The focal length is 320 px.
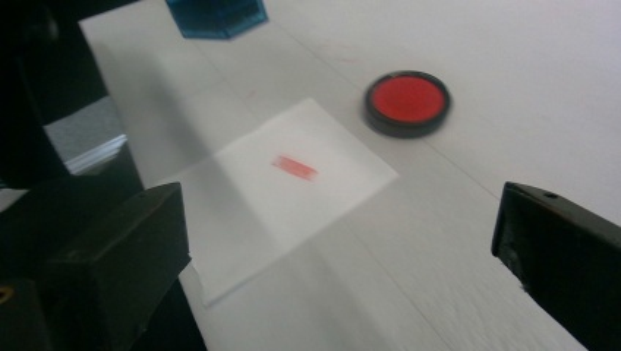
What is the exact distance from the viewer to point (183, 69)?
337mm

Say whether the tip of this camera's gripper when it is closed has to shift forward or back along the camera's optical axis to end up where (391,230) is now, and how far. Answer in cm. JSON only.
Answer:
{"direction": "forward", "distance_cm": 9.3}

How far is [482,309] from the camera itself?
172 mm

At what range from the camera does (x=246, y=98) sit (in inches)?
11.71

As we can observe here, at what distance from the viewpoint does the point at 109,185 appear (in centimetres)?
30.8

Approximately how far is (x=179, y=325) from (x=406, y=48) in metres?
0.30

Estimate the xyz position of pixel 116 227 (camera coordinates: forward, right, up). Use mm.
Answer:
(66, -40, -11)

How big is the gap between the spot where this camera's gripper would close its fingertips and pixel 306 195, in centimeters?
11.6

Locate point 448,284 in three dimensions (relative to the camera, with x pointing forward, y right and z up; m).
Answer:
(0.181, 0.079, -0.063)

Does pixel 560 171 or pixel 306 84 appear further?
pixel 306 84

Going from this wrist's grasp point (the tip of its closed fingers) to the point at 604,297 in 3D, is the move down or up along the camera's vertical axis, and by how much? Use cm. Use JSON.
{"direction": "down", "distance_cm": 1.8}

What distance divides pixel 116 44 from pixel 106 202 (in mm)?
213

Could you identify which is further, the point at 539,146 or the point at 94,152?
the point at 94,152

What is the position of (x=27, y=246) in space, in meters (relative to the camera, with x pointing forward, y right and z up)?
(0.241, -0.216, -0.055)

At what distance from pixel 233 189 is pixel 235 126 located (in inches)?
2.63

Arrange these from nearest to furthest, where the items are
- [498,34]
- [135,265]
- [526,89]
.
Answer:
[135,265]
[526,89]
[498,34]

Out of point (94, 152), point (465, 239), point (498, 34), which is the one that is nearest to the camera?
point (465, 239)

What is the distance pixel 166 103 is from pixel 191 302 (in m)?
0.20

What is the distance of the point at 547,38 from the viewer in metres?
0.30

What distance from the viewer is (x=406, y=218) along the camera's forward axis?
0.21 metres

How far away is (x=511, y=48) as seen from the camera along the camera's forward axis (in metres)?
0.30

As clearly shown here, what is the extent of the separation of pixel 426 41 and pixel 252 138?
0.667 ft

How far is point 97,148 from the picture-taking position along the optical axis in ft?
4.14

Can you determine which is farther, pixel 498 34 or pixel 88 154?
pixel 88 154

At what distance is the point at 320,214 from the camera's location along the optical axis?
217 millimetres

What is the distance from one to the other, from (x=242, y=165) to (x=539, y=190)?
0.662 feet

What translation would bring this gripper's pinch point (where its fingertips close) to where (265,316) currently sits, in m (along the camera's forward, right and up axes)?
(0.071, -0.034, -0.075)
